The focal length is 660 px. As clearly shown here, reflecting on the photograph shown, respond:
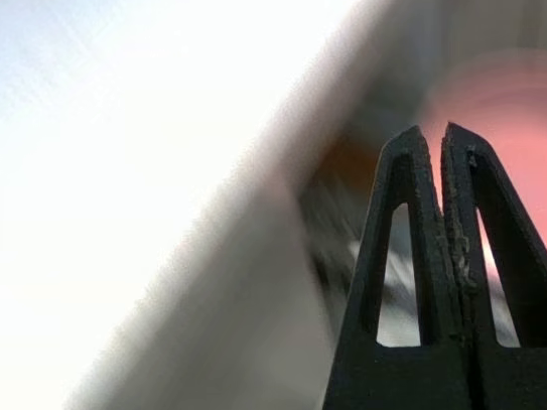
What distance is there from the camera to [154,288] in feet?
1.172

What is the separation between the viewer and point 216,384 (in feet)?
1.425

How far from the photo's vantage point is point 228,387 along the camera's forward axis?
450mm

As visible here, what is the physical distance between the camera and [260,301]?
44.4 cm

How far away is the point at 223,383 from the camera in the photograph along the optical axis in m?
0.442

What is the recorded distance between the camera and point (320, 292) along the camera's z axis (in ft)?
1.761

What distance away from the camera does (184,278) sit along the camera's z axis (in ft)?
1.199
